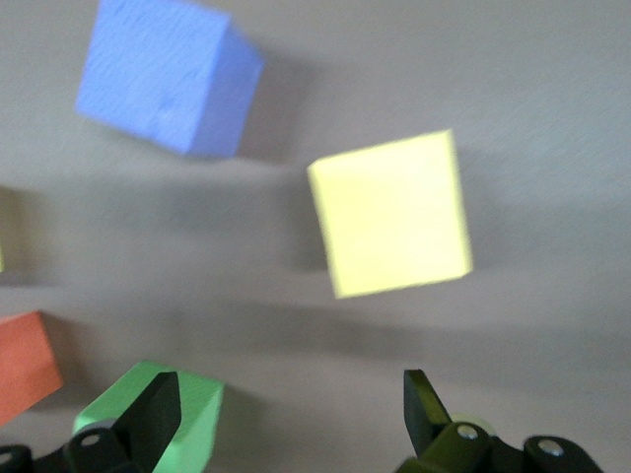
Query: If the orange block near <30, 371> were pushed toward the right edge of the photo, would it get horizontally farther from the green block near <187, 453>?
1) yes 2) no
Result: 2
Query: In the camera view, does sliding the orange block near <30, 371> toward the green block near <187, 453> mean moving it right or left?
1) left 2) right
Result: 2
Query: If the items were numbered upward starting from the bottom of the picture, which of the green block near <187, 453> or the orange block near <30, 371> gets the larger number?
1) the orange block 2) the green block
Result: 1
